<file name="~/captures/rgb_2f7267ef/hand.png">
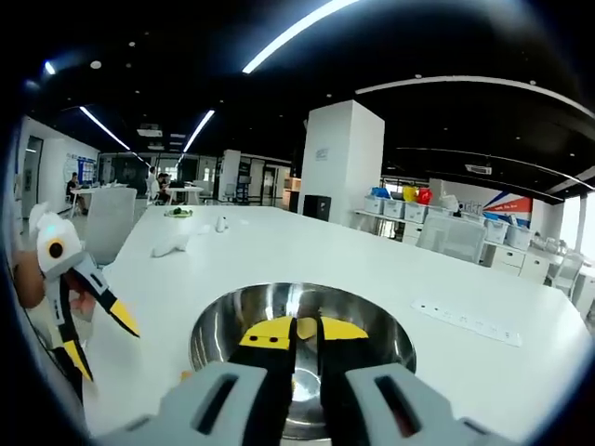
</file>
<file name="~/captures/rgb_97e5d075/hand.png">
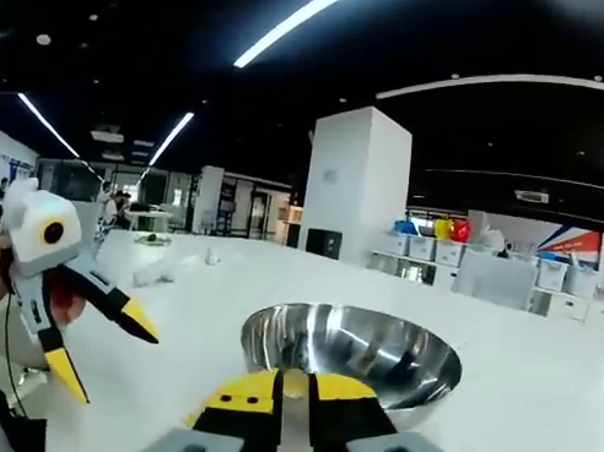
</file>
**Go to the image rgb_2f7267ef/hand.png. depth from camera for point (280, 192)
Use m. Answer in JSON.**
{"result_m": 5.76}

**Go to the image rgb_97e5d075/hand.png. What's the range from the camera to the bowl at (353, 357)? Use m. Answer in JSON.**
{"result_m": 0.24}

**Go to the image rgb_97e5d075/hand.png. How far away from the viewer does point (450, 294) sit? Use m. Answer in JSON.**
{"result_m": 0.87}

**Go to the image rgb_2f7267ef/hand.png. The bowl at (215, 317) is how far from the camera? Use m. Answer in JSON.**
{"result_m": 0.17}

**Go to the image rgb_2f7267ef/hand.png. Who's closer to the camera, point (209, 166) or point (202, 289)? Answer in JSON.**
{"result": "point (202, 289)"}

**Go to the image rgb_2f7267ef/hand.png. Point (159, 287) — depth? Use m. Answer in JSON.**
{"result_m": 0.30}

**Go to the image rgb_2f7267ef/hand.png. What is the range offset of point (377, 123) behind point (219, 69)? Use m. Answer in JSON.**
{"result_m": 0.93}

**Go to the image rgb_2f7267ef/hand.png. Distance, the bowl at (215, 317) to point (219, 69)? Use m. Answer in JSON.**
{"result_m": 3.36}

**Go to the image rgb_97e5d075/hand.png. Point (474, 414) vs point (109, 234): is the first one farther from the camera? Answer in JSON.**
{"result": false}

